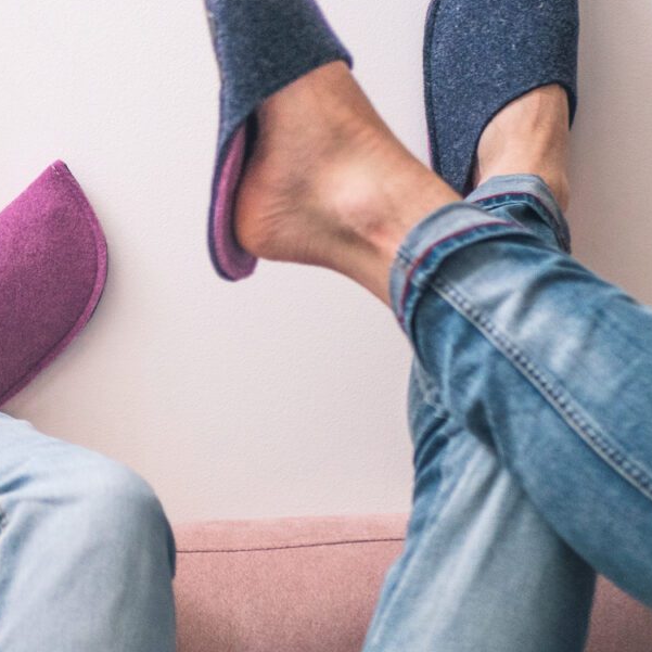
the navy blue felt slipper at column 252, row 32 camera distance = 3.4 ft.
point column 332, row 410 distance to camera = 4.3 ft.
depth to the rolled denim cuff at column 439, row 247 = 3.1 ft.
